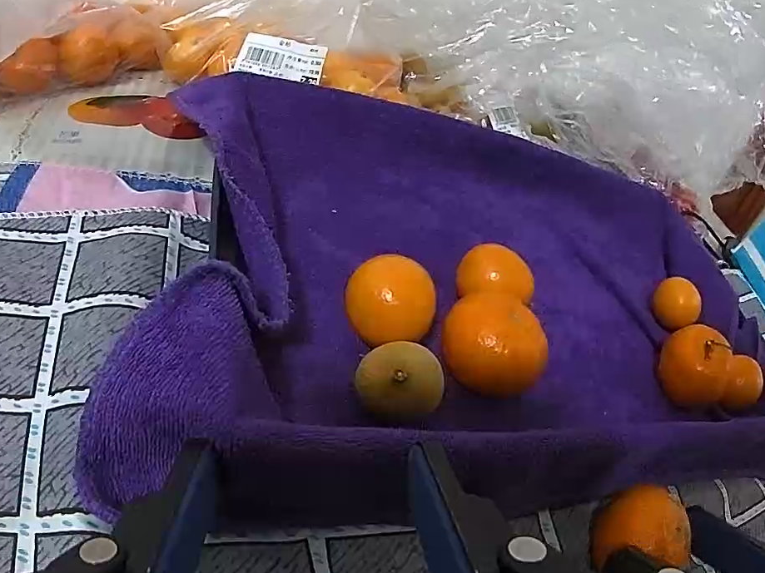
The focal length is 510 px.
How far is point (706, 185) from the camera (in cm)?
41.6
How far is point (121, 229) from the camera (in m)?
0.191
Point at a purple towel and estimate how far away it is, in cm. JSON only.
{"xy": [332, 179], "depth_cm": 25.1}
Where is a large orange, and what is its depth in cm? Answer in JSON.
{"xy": [494, 343], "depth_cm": 16.8}
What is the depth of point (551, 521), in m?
0.159
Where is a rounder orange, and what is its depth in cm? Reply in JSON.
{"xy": [388, 295], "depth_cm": 16.9}
